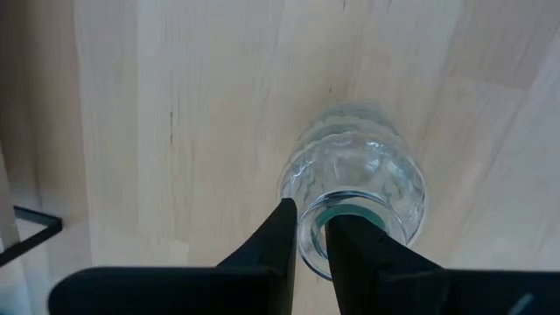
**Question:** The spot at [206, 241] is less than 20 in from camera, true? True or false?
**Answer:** true

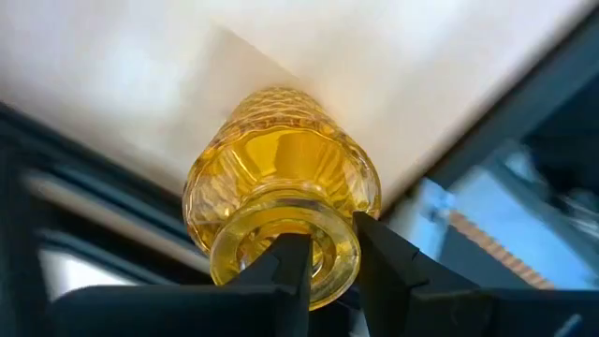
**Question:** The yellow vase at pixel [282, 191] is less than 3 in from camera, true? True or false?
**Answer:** false

